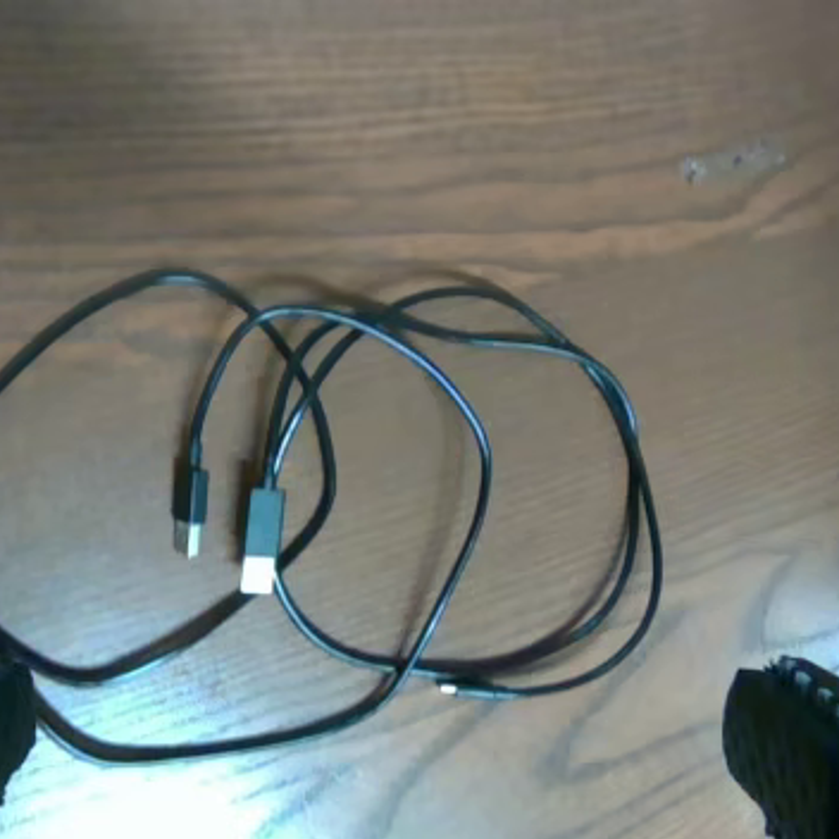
Relative to the gripper, the connector at (265,504) is on the left.
Along where the gripper points, the separation between its tips and the connector at (265,504) is 18 cm.
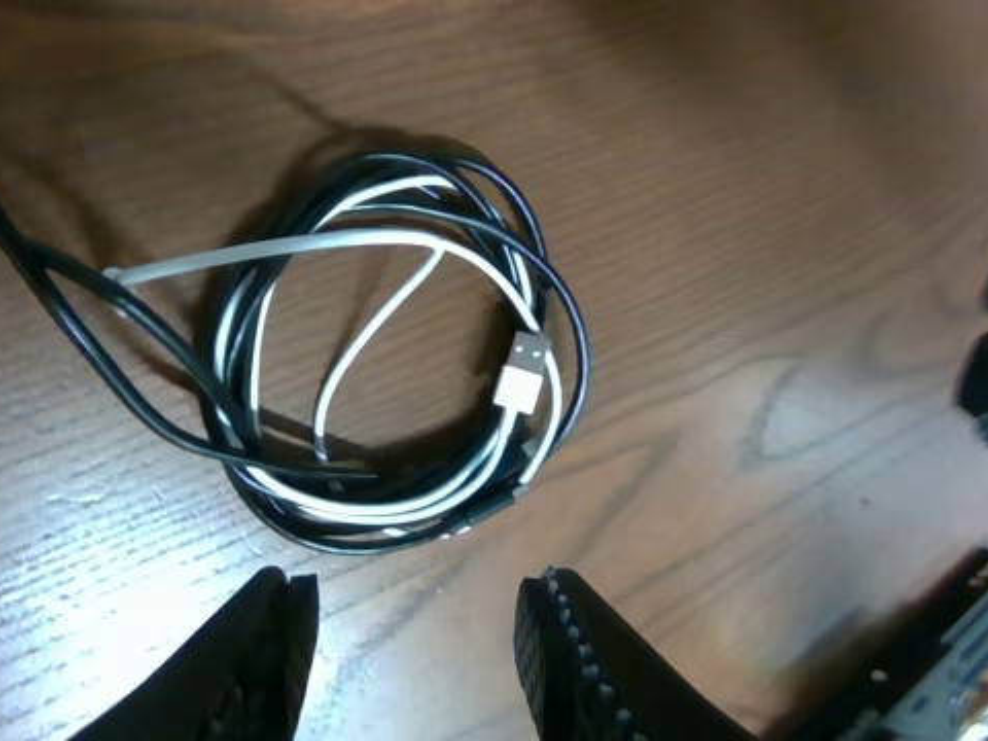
Relative to the gripper, the connector at (521,373) is on the right.
Along where the gripper points, the separation between its tips and the connector at (521,373) is 13 cm.
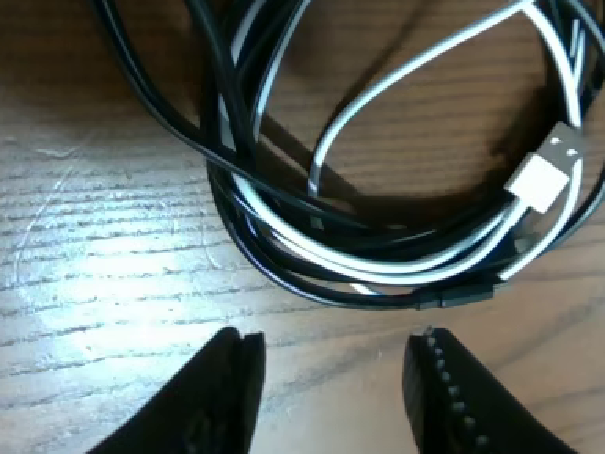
Relative to the gripper, the connector at (539,179) is on the right.
Along where the gripper points, the separation between its tips and the connector at (539,179) is 7 cm.
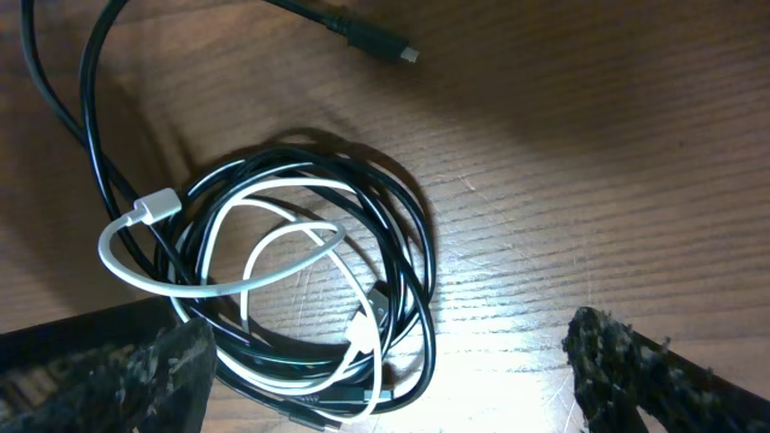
Along where the gripper points, the separation between its tips and the connector at (369,37) is 9 cm.
